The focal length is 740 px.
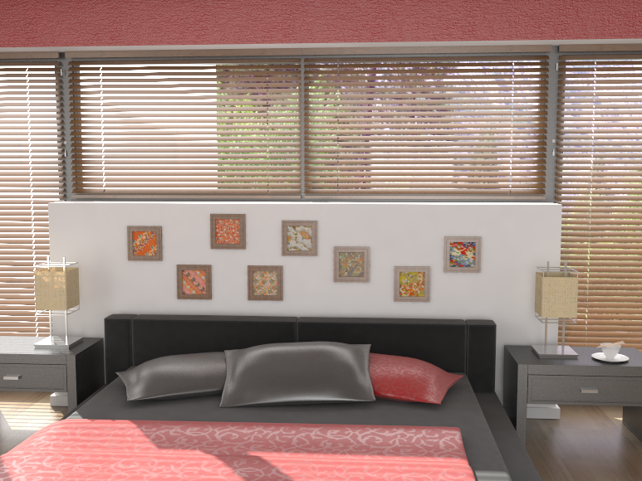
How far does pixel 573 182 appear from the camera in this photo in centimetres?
434

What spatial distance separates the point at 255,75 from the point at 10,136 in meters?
1.58

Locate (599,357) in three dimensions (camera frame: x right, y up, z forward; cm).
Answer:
(143, -60, 380)

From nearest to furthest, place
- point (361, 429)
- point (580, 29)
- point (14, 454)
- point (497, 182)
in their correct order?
point (14, 454)
point (361, 429)
point (580, 29)
point (497, 182)

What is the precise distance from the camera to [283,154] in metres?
4.40

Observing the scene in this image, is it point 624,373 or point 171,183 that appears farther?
point 171,183

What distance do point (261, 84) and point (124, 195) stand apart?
1067 millimetres

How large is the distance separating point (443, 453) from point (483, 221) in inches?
64.9

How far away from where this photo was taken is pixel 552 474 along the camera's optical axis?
3375mm

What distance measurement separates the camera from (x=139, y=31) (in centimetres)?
421

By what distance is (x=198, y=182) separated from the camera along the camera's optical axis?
4509 millimetres

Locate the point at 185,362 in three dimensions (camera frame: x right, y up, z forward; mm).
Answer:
(-663, -600, 3606)

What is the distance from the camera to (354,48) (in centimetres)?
428

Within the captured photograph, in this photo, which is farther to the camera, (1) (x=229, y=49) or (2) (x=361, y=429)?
(1) (x=229, y=49)

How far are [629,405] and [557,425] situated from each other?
478 millimetres

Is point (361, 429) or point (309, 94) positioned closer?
point (361, 429)

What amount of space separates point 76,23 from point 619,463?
3.72 metres

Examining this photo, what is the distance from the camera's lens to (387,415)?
10.7 ft

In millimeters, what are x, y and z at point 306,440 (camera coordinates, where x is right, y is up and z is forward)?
(-58, -782, 2872)

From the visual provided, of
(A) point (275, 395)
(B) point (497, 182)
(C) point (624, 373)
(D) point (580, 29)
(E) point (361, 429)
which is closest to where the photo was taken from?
(E) point (361, 429)

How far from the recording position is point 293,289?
13.7 ft

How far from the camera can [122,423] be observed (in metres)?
3.05

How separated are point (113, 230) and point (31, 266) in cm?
78
